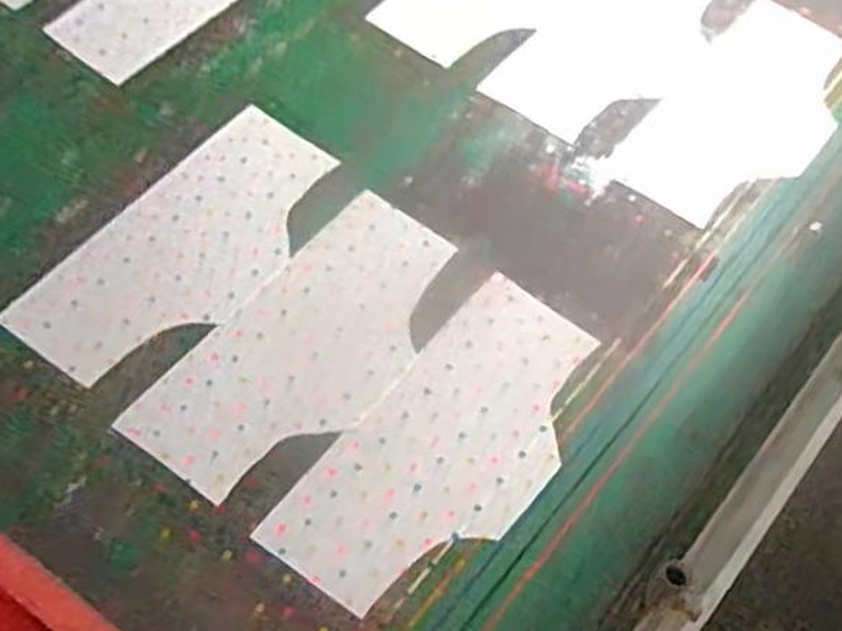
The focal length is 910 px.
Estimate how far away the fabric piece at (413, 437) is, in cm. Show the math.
Endpoints: (572, 324), (319, 593)
Real size ≈ 29.4 cm
Size in pixels = √((572 − 319)² + (593 − 324)²) = 369 px
Distance from the camera = focal length × real size ÷ size in pixels = 910 × 29.4 ÷ 369 = 72.5 cm
